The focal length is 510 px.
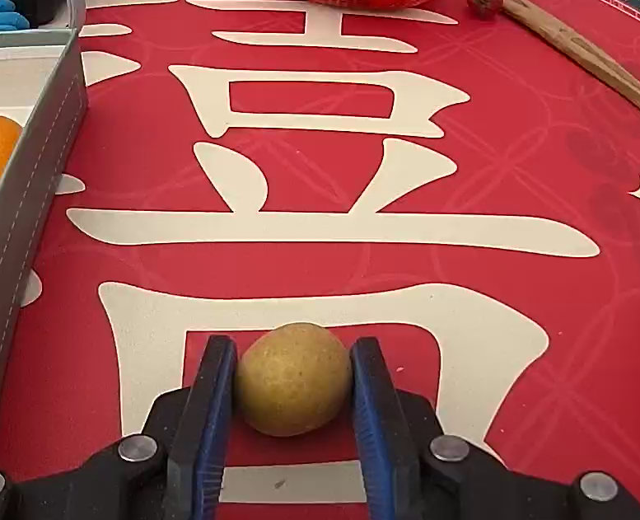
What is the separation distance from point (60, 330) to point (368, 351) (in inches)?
3.36

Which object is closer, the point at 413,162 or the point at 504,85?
the point at 413,162

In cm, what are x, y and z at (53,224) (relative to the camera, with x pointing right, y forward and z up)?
(-8.7, 14.9, 1.1)

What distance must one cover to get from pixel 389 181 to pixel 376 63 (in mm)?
79

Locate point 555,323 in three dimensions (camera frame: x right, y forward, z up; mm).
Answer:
(76, 150, -21)

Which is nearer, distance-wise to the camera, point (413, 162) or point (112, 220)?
point (112, 220)

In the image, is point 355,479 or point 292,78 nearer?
point 355,479

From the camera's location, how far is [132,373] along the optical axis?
0.12 meters

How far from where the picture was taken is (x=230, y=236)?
0.510ft

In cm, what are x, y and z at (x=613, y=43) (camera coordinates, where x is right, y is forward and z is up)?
(21.3, 29.4, 15.0)

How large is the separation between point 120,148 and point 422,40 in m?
0.16

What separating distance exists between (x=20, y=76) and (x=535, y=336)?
0.21 meters

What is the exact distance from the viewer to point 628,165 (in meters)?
0.21

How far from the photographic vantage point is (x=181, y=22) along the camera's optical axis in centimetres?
23.1

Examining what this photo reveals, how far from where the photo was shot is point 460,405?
13.1cm

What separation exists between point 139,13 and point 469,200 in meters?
0.19

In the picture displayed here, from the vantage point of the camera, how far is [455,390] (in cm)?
13.4

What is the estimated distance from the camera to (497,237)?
169 mm

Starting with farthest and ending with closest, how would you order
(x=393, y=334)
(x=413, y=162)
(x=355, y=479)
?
(x=413, y=162)
(x=393, y=334)
(x=355, y=479)

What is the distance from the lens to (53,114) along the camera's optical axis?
0.474ft

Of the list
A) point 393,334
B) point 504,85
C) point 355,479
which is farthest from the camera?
point 504,85

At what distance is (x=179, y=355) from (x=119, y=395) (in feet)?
0.06

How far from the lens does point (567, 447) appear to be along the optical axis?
0.413 ft
